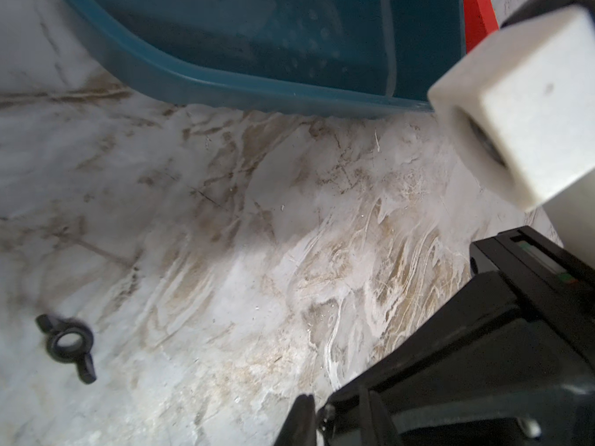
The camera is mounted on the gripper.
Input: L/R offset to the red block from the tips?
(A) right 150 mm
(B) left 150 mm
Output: (A)
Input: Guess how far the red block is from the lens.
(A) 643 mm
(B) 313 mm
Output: (B)
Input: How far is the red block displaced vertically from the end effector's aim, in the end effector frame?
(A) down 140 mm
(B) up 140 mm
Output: (B)
